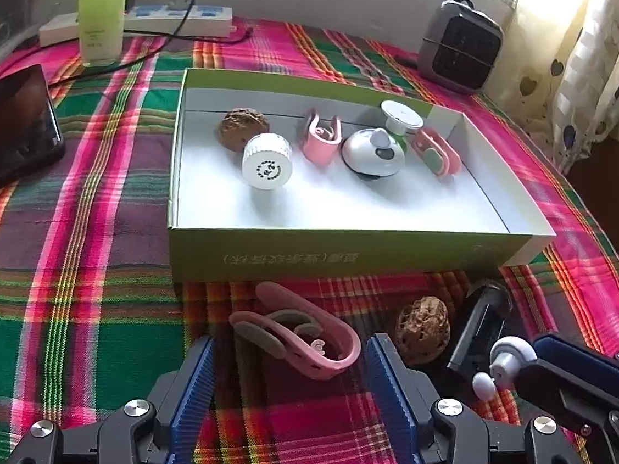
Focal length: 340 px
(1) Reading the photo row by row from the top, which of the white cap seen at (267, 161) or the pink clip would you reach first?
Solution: the white cap
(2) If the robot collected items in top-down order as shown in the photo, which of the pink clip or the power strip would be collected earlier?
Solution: the power strip
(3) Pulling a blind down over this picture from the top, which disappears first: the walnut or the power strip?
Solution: the power strip
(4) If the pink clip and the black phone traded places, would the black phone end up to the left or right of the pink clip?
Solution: right
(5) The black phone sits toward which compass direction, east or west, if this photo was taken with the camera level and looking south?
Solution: east
